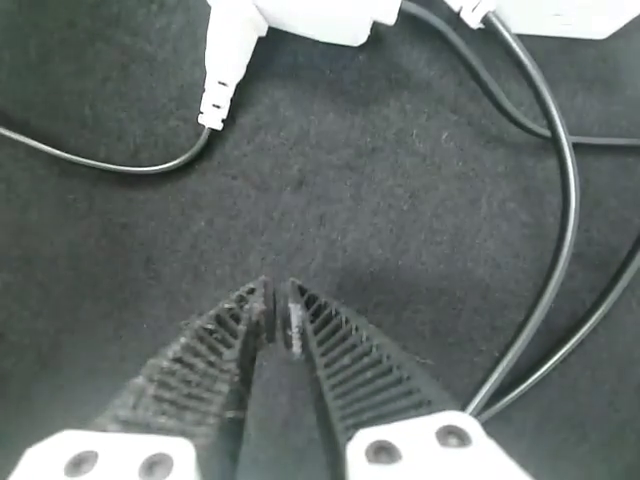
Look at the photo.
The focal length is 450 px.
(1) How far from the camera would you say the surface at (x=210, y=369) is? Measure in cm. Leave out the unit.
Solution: 9.3
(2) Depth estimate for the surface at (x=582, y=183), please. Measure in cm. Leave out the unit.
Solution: 15.5
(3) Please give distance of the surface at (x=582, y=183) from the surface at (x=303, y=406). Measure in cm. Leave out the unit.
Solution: 12.0
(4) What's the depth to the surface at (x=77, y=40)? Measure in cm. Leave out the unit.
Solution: 15.1
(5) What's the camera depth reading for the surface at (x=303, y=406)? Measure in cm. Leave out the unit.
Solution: 15.0
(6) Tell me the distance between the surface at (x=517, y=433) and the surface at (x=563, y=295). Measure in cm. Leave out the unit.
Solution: 4.8
